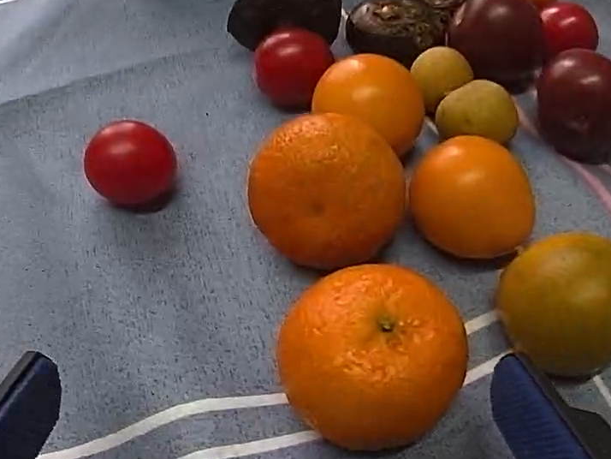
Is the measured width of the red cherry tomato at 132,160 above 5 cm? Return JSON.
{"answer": false}
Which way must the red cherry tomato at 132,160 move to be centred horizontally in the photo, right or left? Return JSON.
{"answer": "right"}
